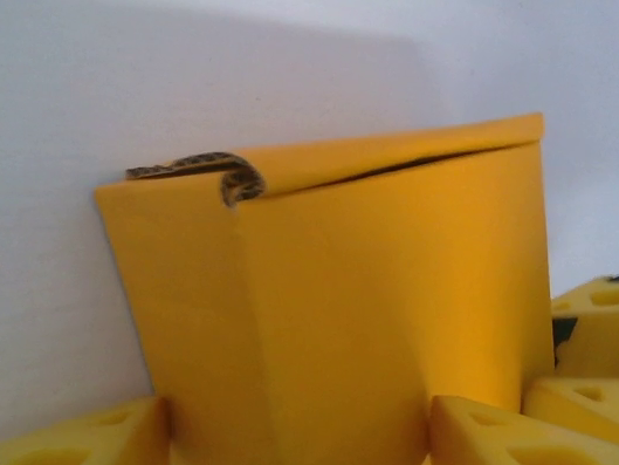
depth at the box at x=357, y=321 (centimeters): 7.9
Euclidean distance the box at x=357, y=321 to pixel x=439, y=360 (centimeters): 2.6
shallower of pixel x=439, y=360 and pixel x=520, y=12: pixel x=439, y=360
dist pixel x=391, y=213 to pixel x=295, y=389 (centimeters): 3.5
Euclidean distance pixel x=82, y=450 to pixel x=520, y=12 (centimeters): 24.3
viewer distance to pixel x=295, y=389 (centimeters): 7.3
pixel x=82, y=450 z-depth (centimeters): 6.8
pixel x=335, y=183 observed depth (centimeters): 7.7
